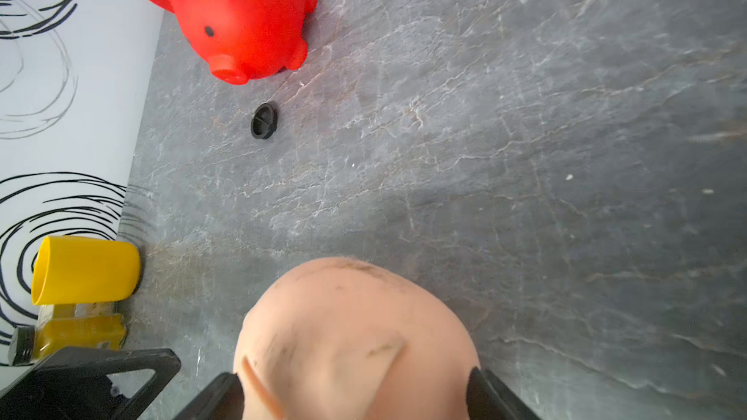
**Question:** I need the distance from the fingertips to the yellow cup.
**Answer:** 439mm

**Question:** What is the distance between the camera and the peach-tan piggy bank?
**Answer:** 96mm

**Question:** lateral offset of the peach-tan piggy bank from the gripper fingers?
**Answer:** 5mm left

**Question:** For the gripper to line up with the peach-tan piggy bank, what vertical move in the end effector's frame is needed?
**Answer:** 6mm up

